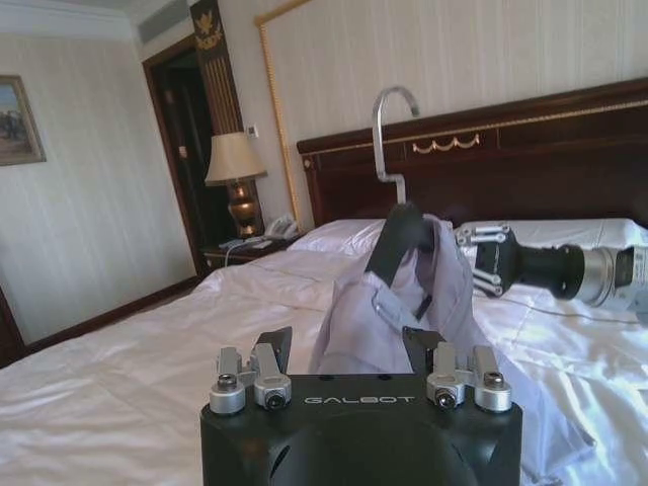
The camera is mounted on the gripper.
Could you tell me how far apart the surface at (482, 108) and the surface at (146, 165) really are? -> approximately 2.99 m
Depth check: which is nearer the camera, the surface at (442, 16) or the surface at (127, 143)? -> the surface at (442, 16)
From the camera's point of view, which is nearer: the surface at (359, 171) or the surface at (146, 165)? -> the surface at (359, 171)
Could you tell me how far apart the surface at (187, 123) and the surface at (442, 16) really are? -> approximately 2.65 m
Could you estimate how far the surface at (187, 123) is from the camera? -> approximately 3.77 m
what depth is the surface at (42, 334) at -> approximately 3.09 m
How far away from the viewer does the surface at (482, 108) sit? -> approximately 1.85 m
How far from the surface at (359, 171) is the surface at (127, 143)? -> approximately 2.32 m
